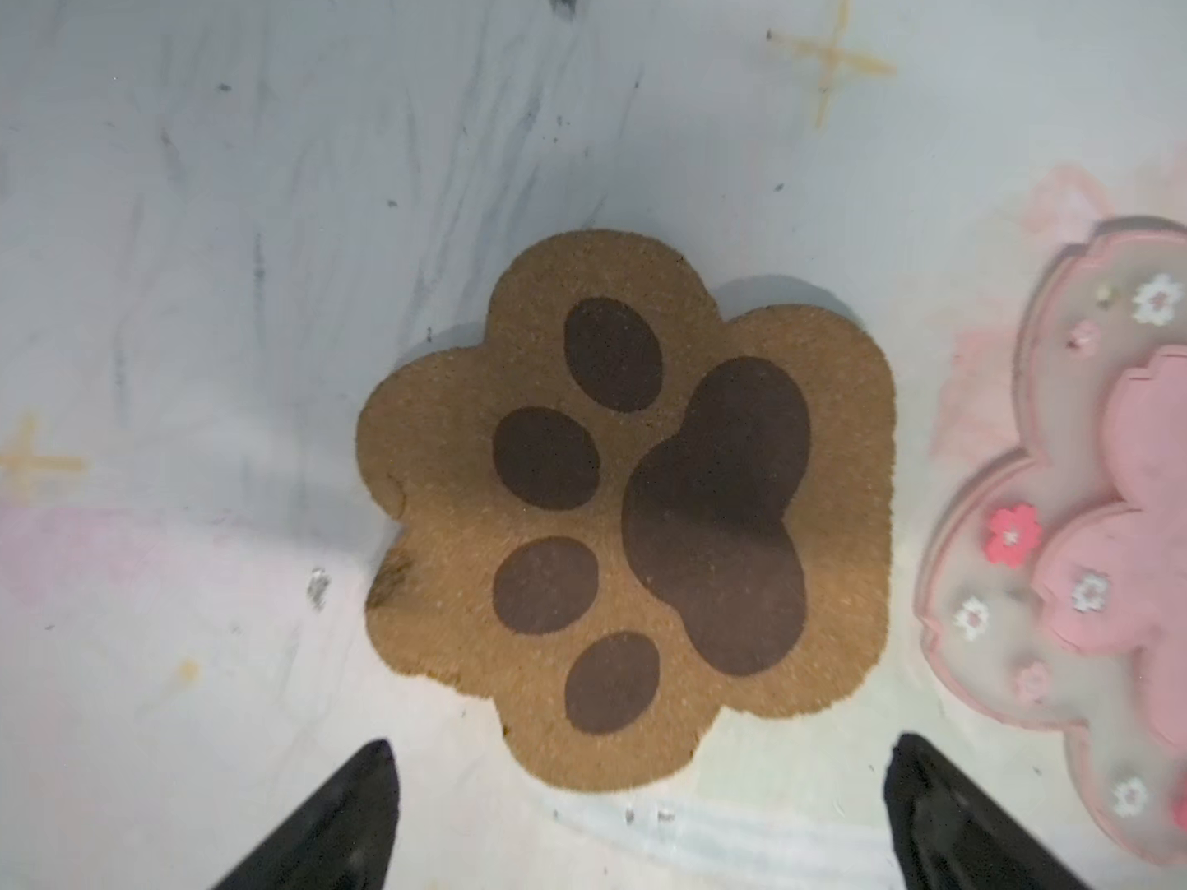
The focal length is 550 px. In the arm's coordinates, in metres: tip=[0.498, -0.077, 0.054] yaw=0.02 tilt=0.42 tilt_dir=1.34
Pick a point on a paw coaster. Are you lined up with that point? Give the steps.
Paw coaster: at (630, 470)
Spot straight below the gripper: (620, 657)
Offset right in the picture ~ 0.003 m
Offset up in the picture ~ 0.042 m
Picture right, in the arm's axes = (cos(yaw), sin(yaw)) = (cos(0.02), sin(0.02)) = (1.000, 0.020)
Picture up, in the arm's axes = (-sin(yaw), cos(yaw)) = (-0.020, 1.000)
Move = offset right * picture right + offset up * picture up = 0.003 * (1.000, 0.020) + 0.042 * (-0.020, 1.000) = (0.002, 0.042) m
Goal = tip + move = (0.498, -0.077) + (0.002, 0.042) = (0.500, -0.035) m
Distance to move = sqrt(0.002**2 + 0.042**2) = 0.042 m
Lined up (within 0.02 m)? 0.042 >= 0.02, so no
